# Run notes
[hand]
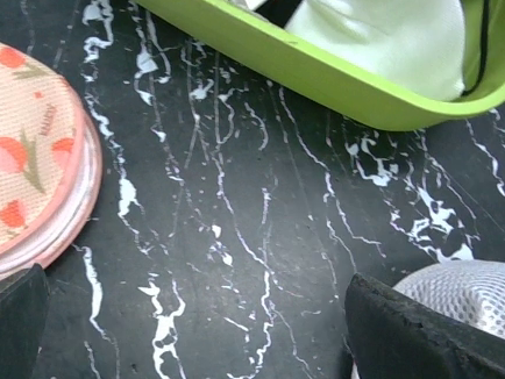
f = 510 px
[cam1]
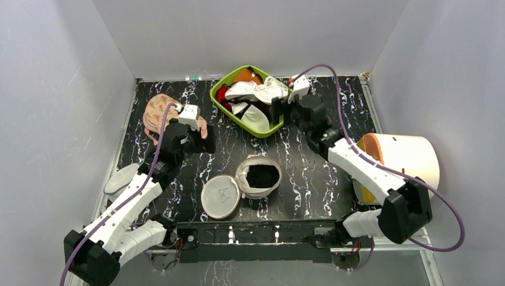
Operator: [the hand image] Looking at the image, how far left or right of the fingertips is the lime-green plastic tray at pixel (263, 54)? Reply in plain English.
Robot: 4.4 cm to the right or so.
